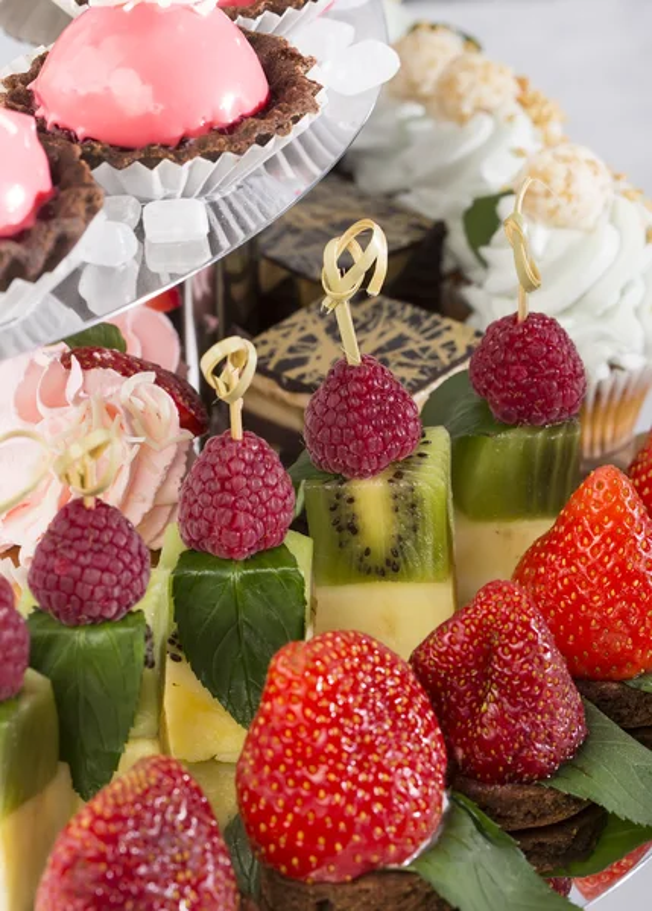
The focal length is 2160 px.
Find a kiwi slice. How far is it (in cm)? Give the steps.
Pixel: (386, 521)
Edge pixels: (315, 565), (449, 480)
Size in pixels = sqrt((449 - 315)^2 + (565 - 480)^2) = 159 px
Real size: about 2.8 cm
Depth = focal length * real size / size in pixels = 2160 * 2.8 / 159 = 38.0 cm
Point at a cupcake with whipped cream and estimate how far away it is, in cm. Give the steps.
Pixel: (456, 141)
Edge pixels: (417, 208), (505, 66)
Size in pixels = sqrt((505 - 417)^2 + (208 - 66)^2) = 167 px
Real size: about 4.4 cm
Depth = focal length * real size / size in pixels = 2160 * 4.4 / 167 = 56.9 cm
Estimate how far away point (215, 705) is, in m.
0.371
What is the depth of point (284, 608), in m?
0.361
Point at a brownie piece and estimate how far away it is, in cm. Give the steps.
Pixel: (520, 803)
Edge pixels: (455, 788), (585, 808)
Size in pixels = sqrt((585 - 455)^2 + (808 - 788)^2) = 132 px
Real size: about 2.2 cm
Depth = focal length * real size / size in pixels = 2160 * 2.2 / 132 = 36.0 cm
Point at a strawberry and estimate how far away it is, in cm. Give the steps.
Pixel: (339, 762)
Edge pixels: (330, 881), (351, 632)
Size in pixels = sqrt((351 - 330)^2 + (881 - 632)^2) = 250 px
Real size: about 3.8 cm
Depth = focal length * real size / size in pixels = 2160 * 3.8 / 250 = 32.8 cm
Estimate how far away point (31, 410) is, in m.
0.406
